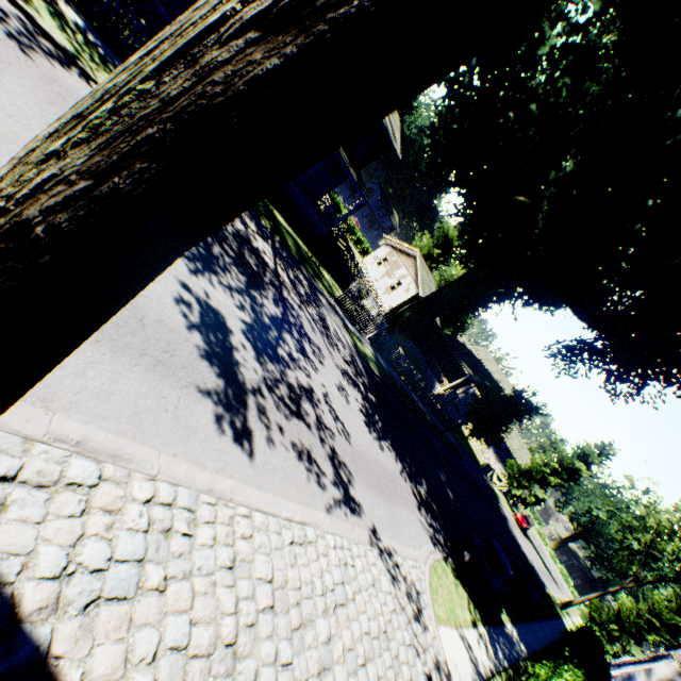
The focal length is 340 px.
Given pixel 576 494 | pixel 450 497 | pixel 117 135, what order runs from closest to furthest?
pixel 117 135 < pixel 450 497 < pixel 576 494

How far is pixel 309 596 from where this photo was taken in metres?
5.58

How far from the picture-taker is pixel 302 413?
350 inches

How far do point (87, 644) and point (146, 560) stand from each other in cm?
82

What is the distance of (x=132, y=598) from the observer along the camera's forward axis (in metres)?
3.47

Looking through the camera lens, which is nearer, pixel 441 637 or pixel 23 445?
pixel 23 445

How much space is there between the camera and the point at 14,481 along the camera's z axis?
316 centimetres

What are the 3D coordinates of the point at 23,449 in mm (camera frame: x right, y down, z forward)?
(-3121, 1075, 3357)

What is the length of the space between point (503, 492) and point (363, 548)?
50523mm

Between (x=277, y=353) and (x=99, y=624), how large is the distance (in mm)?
6716

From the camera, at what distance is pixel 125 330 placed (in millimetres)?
5242

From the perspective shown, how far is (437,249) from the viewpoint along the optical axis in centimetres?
4650

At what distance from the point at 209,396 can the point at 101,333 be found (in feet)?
6.45

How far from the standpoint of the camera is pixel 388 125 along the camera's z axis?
24125 mm

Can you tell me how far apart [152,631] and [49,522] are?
151 cm

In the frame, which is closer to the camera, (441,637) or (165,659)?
(165,659)

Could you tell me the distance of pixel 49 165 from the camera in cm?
124

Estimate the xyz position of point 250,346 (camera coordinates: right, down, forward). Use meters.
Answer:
(-2.21, 0.14, 8.37)

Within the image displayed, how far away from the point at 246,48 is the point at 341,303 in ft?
60.1

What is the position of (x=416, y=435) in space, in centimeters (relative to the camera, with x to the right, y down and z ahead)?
(440, 551, 1970)

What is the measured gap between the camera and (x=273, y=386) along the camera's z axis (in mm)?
8320

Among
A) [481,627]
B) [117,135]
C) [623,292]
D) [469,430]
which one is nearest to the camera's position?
[117,135]

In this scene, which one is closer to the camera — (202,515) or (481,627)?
(202,515)
